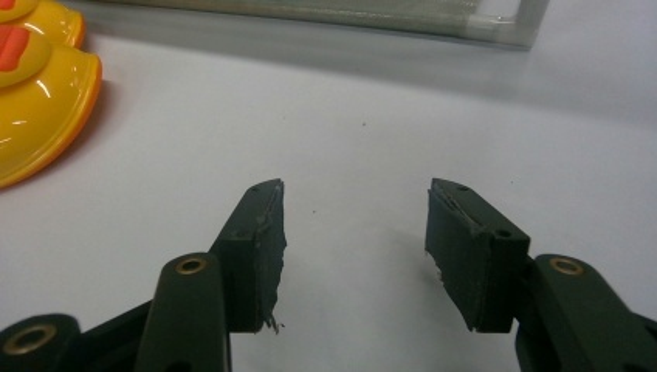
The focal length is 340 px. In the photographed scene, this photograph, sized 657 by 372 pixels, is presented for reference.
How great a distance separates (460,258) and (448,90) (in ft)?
0.35

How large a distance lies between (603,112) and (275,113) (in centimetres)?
14.7

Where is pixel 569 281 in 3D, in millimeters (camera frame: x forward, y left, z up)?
(61, -44, -18)

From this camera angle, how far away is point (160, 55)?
0.747 ft

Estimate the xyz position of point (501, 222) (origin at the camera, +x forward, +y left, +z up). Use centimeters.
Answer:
(7.3, -3.8, -0.8)

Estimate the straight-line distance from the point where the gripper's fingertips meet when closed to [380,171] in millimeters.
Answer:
37

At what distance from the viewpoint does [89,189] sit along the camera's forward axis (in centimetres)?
17.0

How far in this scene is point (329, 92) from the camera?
0.18m

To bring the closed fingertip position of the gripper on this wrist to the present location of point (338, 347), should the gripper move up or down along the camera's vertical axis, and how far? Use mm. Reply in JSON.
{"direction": "down", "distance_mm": 46}

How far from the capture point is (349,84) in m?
0.18

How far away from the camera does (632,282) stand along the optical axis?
0.10 metres

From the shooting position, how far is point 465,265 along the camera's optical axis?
0.08m

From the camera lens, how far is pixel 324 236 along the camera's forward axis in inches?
5.21

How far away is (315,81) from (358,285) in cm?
11.4

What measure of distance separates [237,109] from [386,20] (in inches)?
3.88

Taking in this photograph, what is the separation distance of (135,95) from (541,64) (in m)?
0.23

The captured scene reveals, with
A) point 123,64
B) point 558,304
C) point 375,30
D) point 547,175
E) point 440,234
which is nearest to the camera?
point 558,304

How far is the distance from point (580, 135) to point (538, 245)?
0.180ft

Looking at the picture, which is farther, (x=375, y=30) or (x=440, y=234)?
(x=375, y=30)

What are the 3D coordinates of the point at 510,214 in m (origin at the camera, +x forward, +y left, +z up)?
(0.124, -0.067, -0.011)

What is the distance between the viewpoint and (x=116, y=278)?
0.14m

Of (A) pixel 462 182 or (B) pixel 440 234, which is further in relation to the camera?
(A) pixel 462 182

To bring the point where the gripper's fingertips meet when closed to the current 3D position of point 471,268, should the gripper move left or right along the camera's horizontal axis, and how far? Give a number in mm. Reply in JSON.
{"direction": "right", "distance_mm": 23}

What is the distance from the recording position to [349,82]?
0.584 ft

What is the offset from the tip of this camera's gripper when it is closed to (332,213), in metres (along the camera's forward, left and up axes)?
(0.025, 0.007, -0.005)

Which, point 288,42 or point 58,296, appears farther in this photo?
point 288,42

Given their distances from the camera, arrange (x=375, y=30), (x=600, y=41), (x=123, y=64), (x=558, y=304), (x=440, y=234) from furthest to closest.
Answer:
(x=123, y=64) → (x=375, y=30) → (x=600, y=41) → (x=440, y=234) → (x=558, y=304)
